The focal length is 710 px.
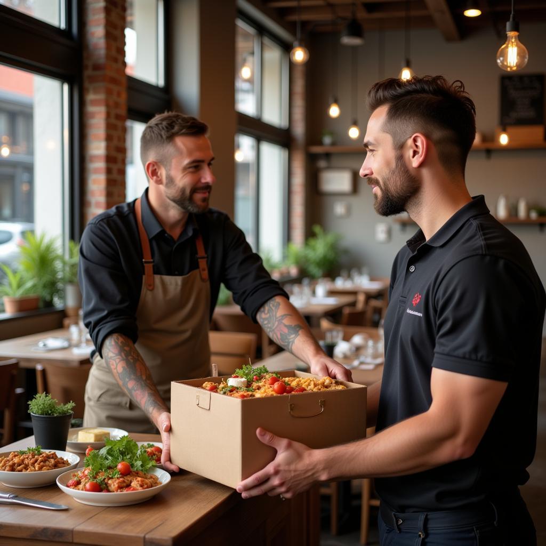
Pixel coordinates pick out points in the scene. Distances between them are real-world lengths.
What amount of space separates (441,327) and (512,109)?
8.67 m

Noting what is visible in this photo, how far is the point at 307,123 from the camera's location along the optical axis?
10.3 metres

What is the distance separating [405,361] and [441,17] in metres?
7.64

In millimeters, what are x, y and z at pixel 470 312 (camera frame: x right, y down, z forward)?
(389, 78, 1396)

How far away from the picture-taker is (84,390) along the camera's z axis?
352cm

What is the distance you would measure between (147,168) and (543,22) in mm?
8145

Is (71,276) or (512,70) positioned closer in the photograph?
(512,70)

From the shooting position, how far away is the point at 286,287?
8711 mm

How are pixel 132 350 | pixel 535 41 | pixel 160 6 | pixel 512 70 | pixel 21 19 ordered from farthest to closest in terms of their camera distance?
1. pixel 535 41
2. pixel 160 6
3. pixel 21 19
4. pixel 512 70
5. pixel 132 350

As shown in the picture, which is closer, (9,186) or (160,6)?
(9,186)

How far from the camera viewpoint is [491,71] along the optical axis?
30.9ft

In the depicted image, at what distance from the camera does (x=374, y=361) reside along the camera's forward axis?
4039 millimetres

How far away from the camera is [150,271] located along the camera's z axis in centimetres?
247

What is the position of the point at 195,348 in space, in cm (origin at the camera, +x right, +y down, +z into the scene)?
(-28, 28, 256)

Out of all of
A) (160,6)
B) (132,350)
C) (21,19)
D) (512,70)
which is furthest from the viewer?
(160,6)

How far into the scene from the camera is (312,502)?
2.50m

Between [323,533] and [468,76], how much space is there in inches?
296

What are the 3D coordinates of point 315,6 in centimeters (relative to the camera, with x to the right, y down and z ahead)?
(53, -334, 885)

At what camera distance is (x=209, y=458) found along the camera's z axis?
1.61 metres

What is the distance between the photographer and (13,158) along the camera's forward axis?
4977 mm

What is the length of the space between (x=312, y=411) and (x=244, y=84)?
7.42 m

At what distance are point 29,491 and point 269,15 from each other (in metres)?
7.89

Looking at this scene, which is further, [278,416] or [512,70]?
[512,70]
